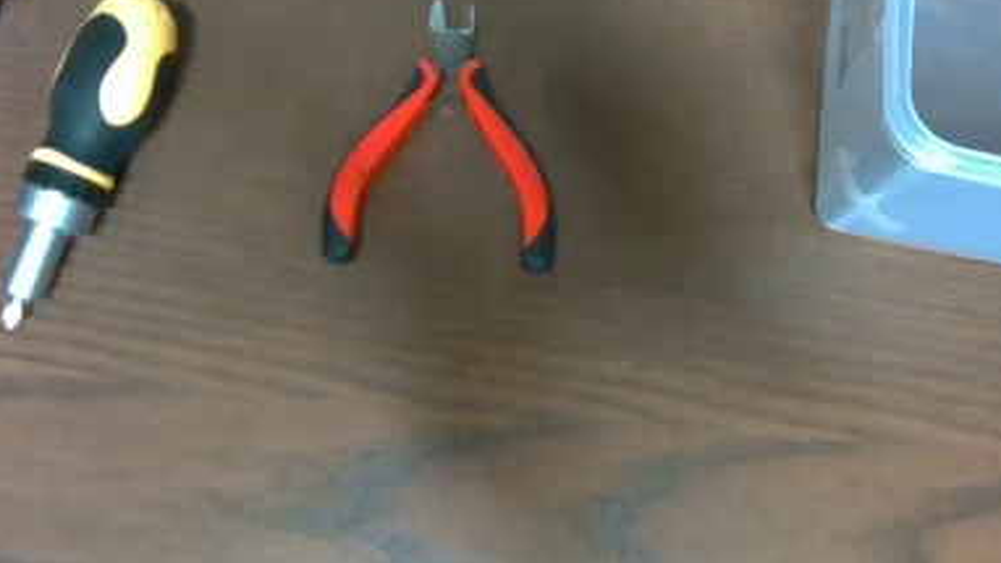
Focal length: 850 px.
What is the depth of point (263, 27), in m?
0.31
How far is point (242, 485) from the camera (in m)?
0.29
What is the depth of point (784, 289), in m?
0.32
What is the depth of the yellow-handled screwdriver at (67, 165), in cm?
28.2
